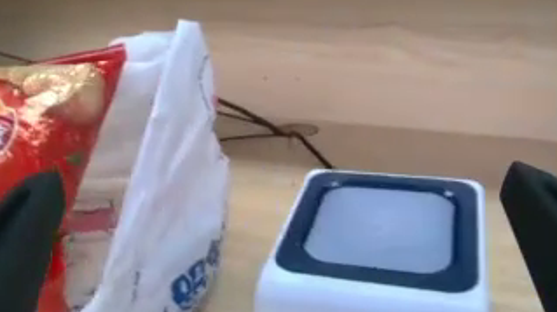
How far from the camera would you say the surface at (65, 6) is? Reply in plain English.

Maybe 0.738 m.

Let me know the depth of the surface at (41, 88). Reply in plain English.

Looks like 0.342 m.

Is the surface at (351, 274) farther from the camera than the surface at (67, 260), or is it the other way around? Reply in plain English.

The more distant is the surface at (67, 260).

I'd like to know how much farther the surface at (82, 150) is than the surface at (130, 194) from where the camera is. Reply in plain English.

Estimated 0.074 m.

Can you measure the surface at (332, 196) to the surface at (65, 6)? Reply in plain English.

Just about 0.570 m.

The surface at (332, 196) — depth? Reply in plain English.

Roughly 0.307 m from the viewpoint.

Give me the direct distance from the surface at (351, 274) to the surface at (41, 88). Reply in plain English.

Roughly 0.221 m in a straight line.

